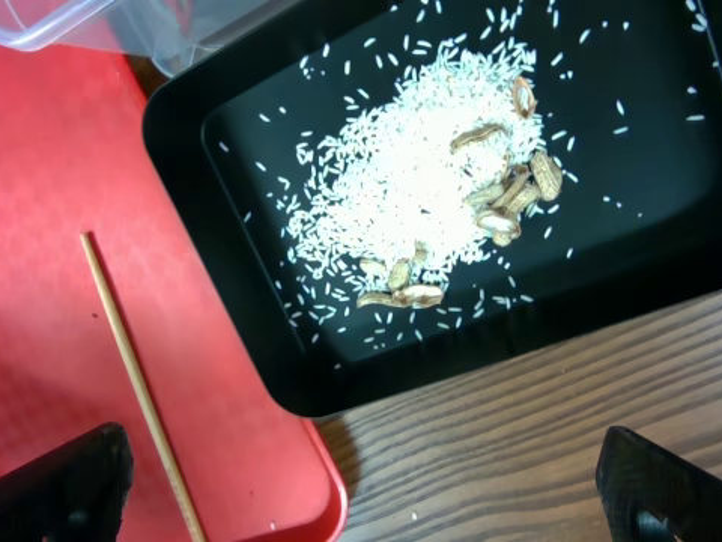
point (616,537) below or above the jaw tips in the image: below
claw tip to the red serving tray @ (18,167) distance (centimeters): 32
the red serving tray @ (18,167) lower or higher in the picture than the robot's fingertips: higher
